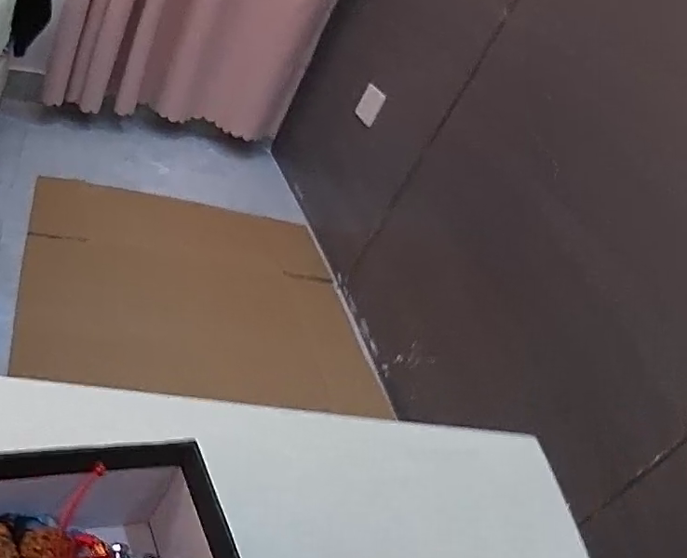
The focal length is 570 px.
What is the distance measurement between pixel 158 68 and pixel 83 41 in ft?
0.748

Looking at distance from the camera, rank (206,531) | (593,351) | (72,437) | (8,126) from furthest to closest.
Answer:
(8,126) > (593,351) > (72,437) > (206,531)

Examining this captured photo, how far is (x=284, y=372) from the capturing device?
1.009 meters

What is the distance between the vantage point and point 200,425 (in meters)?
0.262

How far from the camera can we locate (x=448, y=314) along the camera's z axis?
1015 mm

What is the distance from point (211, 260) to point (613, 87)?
842 millimetres

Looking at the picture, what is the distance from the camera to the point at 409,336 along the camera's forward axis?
1.093m

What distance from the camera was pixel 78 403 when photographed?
0.237 m

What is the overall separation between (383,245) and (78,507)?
106.8cm

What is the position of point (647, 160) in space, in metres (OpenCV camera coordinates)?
(0.433, -0.193, 0.724)

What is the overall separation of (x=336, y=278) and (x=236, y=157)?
0.554 metres

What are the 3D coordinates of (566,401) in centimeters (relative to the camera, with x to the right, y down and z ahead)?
(32.3, 15.1, 76.6)

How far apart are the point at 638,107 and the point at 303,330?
752 mm

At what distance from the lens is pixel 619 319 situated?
2.371 feet

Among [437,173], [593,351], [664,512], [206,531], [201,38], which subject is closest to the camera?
[206,531]

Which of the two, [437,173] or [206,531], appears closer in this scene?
[206,531]

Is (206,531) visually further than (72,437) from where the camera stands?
No

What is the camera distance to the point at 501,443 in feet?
1.229

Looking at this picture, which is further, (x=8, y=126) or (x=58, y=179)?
(x=8, y=126)

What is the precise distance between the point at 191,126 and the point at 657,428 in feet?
4.971

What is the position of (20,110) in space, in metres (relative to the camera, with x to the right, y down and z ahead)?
(-0.839, -0.525, 1.372)

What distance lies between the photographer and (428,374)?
3.352 ft

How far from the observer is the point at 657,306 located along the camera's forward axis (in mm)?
676
